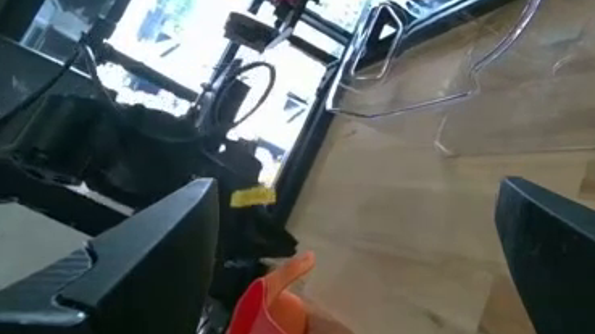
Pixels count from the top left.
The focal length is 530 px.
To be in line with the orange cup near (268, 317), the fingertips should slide 5.5 cm left.
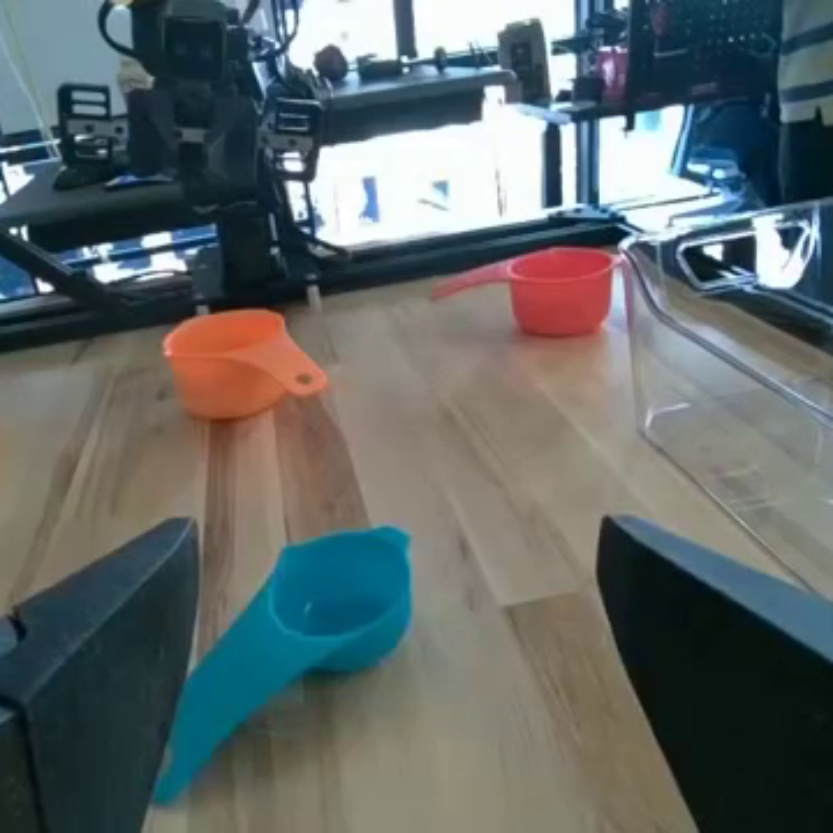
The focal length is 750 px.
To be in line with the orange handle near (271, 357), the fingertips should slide 5.4 cm left.
